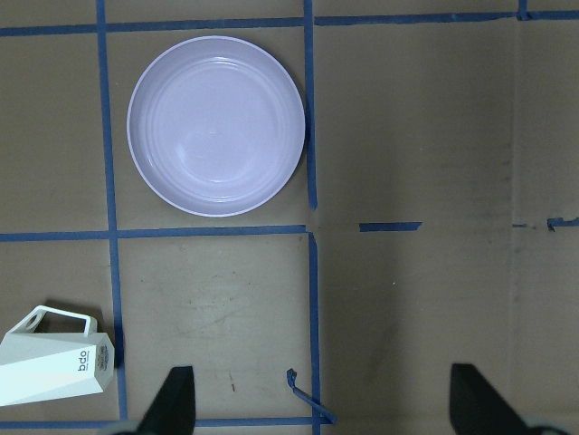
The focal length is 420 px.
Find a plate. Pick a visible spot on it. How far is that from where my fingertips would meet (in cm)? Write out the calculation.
Where the fingertips would meet: at (324, 369), depth ≈ 16.0 cm
Plate: at (215, 124), depth ≈ 48.9 cm
Forward = object depth − fingertip depth = 48.9 − 16.0 = 32.9 cm
Right of the fingertips ≈ -10.2 cm
Down from the fingertips ≈ -16.6 cm
Distance = √(forward² + right² + down²) = √(32.9² + (-10.2)² + (-16.6)²) = 38.2 cm
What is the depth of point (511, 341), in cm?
51.1
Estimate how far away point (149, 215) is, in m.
0.500
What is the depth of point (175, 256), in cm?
50.5
